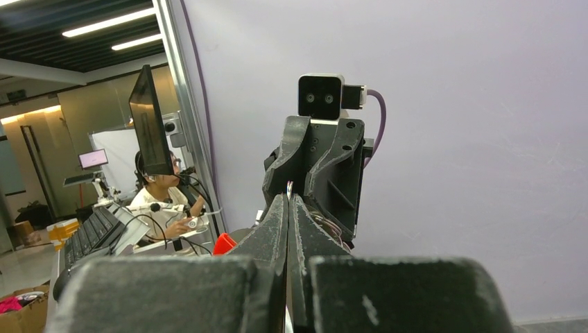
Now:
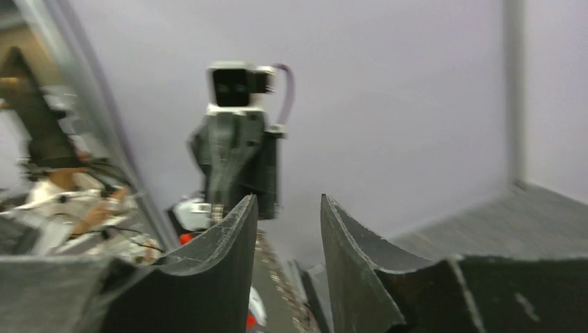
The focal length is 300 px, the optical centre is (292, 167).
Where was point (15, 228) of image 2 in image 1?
[109, 220]
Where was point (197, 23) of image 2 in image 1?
[295, 56]
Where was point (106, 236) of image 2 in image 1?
[179, 247]
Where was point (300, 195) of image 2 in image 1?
[376, 244]
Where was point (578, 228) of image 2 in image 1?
out of view
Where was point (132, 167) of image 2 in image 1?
[213, 185]
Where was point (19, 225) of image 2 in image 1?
[115, 218]
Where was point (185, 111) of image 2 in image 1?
[271, 138]
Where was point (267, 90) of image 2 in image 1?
[361, 108]
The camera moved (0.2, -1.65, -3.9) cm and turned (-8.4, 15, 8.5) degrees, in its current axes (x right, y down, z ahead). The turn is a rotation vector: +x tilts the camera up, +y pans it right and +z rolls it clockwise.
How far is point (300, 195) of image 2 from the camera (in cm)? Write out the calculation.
In image 1: (376, 244)
Lens distortion: small
With the camera's turn undone = (376, 244) rotated by (8.4, -15, -8.5) degrees = (301, 190)
Parallax in y = 190 - 195 = -5 px, too small to triangulate
Estimated depth ≈ 81.3 cm
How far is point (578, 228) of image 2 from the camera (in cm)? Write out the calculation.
In image 1: out of view, so can't triangulate
Estimated depth ≈ 67.9 cm
